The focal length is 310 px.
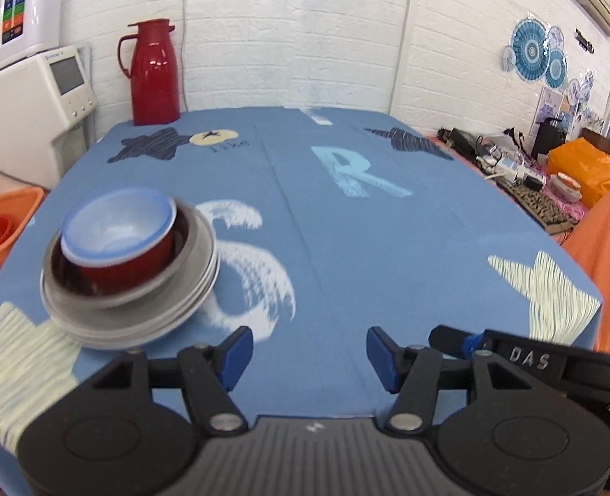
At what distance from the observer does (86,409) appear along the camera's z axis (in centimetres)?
5.2

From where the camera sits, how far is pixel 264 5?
664mm

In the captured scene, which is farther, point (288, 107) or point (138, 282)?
point (288, 107)

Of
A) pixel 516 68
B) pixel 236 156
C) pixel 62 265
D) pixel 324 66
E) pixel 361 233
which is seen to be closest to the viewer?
pixel 62 265

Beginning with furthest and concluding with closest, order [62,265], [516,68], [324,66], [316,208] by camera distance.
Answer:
1. [516,68]
2. [324,66]
3. [316,208]
4. [62,265]

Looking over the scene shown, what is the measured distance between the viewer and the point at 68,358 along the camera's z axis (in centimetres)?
19.5

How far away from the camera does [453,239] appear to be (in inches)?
15.03

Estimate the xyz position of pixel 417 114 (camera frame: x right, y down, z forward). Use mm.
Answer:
(407, -493, 997)

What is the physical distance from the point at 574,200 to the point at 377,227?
1003mm

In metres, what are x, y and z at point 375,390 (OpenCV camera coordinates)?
(0.053, 0.108, 0.211)

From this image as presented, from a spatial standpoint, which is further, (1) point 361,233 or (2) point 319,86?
(2) point 319,86

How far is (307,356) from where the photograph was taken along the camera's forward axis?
234mm

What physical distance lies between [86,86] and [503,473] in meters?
1.000

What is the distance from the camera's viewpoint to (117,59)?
63.2 cm

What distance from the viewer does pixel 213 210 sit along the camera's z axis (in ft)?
1.264

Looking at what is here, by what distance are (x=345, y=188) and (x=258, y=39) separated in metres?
0.612

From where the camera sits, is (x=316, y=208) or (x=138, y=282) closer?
(x=138, y=282)

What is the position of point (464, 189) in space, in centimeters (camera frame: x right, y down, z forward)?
(29.8, -11.1, 51.5)

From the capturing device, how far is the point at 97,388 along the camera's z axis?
2.59 inches

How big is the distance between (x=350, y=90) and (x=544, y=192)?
76.7 cm

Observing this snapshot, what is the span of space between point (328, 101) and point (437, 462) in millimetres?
1001

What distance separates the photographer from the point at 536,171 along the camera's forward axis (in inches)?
36.49

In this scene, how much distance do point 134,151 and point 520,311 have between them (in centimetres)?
70.9
